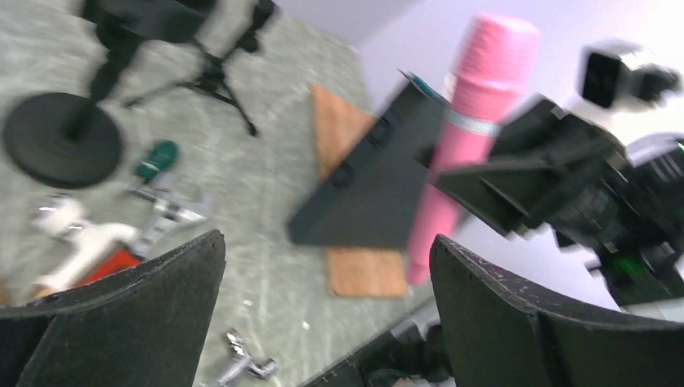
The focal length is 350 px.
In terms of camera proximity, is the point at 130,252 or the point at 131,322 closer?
the point at 131,322

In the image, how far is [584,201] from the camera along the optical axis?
0.27 m

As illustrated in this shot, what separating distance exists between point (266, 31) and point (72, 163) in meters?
0.47

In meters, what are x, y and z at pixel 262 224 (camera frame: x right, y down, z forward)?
(-0.121, 0.048, 0.539)

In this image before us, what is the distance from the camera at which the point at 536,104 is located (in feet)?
0.97

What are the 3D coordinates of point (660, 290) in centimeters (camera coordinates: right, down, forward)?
(28.1, 8.5, 30.8)

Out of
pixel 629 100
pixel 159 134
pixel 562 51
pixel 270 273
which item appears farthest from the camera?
pixel 562 51

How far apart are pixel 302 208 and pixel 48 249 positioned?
299 millimetres

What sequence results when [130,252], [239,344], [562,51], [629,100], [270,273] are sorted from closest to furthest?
[629,100] → [130,252] → [239,344] → [270,273] → [562,51]

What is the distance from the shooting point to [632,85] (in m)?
0.25

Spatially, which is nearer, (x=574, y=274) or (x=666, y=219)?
(x=666, y=219)

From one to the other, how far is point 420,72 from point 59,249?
808 millimetres

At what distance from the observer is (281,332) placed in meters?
0.50

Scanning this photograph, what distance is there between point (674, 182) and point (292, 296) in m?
0.46

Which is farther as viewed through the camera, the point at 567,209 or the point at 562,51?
the point at 562,51

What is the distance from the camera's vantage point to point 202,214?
1.482 ft

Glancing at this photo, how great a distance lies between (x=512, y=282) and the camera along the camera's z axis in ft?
0.30

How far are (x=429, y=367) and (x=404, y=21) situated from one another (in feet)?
2.63

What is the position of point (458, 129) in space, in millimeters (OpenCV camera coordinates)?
(81, -45, 246)

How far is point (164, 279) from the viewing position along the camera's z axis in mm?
97

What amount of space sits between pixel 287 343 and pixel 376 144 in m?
0.31

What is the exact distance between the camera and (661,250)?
12.00 inches

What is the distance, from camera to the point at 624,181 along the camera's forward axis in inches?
11.44
